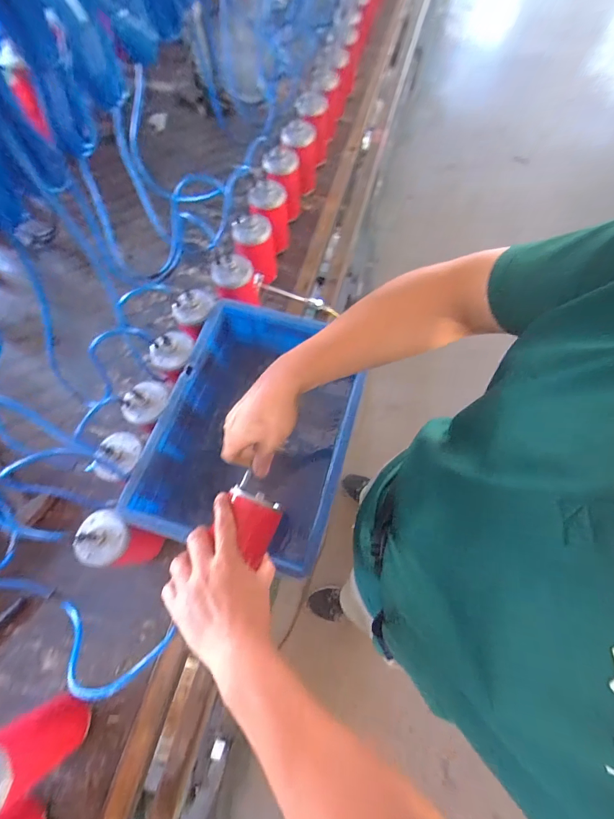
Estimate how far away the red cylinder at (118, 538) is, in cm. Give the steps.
Endpoints: (72, 542), (164, 542)
Real size ≈ 14.1 cm
Size in pixels = 164 - 72 = 92 px
Focal length ≈ 360 px
Distance = focal length · real size / size in pixels = 360 · 14.1 / 92 = 55.2 cm
